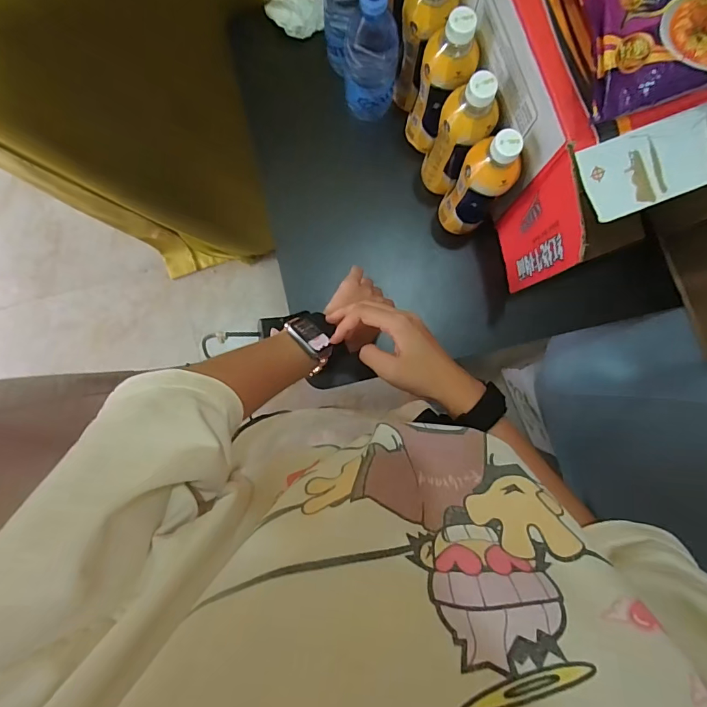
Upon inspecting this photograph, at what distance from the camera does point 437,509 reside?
10.54 inches

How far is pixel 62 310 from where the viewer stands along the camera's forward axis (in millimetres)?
1390

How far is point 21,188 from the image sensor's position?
138.1cm

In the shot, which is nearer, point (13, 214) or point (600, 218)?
point (600, 218)

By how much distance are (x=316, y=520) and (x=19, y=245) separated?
5.330 ft

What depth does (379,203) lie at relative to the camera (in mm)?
685

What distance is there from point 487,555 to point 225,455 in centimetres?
18.7

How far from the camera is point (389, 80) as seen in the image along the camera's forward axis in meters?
0.600

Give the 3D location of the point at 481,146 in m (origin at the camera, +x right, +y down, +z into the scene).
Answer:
(0.144, -0.232, 0.490)

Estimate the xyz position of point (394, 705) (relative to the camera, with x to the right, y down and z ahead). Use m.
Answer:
(0.016, 0.139, 0.173)

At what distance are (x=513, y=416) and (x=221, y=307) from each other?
37.29 inches

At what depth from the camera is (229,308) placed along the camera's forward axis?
137.2cm

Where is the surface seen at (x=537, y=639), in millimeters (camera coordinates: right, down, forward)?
(83, 129, 198)

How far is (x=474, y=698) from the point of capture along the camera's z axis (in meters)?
0.180

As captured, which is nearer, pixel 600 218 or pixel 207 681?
pixel 207 681

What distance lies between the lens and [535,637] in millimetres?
198

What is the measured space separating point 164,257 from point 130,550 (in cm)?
128.9

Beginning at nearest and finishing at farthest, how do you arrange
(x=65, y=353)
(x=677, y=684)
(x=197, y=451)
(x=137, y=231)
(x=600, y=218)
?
(x=677, y=684)
(x=197, y=451)
(x=600, y=218)
(x=137, y=231)
(x=65, y=353)

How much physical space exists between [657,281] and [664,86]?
1.233ft

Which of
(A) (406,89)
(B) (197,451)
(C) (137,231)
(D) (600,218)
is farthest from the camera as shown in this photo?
(C) (137,231)

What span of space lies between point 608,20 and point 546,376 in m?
0.897

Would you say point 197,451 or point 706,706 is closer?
point 706,706

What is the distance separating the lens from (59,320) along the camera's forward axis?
54.41 inches
